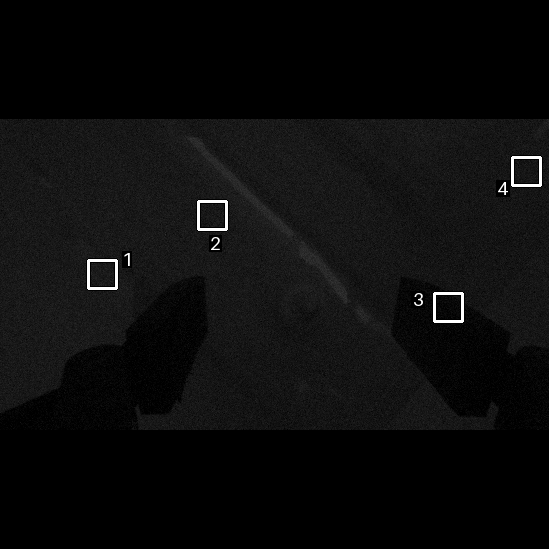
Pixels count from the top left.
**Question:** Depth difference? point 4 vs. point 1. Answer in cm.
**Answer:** 6.2

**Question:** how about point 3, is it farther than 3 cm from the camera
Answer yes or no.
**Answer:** Yes

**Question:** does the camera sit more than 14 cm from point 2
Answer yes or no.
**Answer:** Yes

